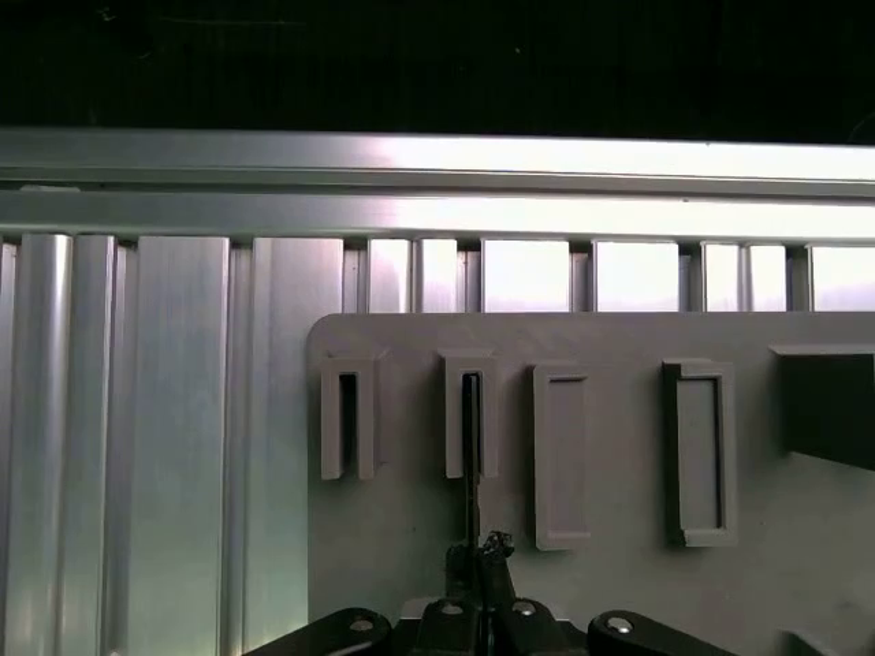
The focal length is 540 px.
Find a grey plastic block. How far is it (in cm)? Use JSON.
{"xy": [561, 413], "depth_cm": 17.4}
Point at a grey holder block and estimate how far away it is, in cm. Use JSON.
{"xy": [697, 386], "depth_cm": 17.6}
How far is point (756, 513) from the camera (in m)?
0.18
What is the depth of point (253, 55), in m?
0.94
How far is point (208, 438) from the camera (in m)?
0.18
